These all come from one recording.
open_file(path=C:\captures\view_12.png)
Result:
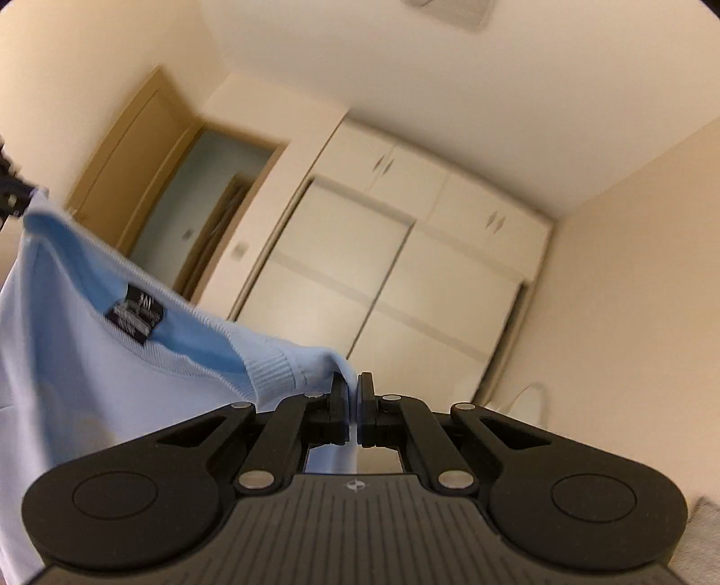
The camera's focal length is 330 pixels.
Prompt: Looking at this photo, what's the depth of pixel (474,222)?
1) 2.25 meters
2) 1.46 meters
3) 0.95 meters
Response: 1) 2.25 meters

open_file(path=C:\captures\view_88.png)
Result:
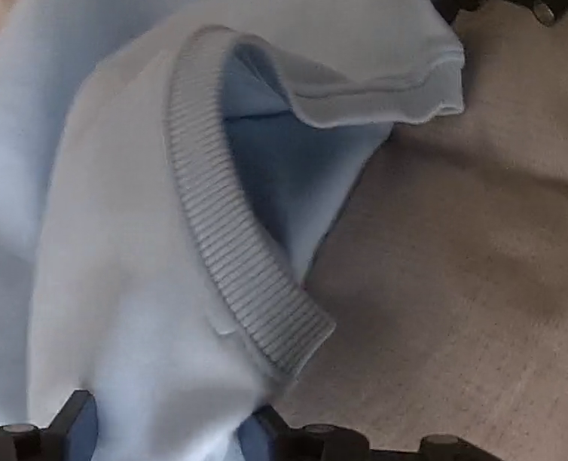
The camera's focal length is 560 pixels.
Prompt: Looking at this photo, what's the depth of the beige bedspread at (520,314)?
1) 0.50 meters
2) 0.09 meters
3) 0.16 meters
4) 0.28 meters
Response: 3) 0.16 meters

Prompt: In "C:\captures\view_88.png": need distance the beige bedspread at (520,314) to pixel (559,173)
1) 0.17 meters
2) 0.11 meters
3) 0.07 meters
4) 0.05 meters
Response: 4) 0.05 meters

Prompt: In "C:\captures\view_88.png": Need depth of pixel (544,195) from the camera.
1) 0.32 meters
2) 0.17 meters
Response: 2) 0.17 meters

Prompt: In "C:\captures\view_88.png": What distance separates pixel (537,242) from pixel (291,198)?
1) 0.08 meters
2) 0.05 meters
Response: 1) 0.08 meters

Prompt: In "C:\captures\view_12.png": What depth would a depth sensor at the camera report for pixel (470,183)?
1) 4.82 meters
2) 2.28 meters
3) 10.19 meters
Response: 2) 2.28 meters

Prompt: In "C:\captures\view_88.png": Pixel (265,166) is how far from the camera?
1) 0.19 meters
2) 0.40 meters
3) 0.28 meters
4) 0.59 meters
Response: 1) 0.19 meters

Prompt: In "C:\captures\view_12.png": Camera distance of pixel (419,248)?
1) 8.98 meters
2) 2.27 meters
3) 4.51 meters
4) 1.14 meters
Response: 2) 2.27 meters

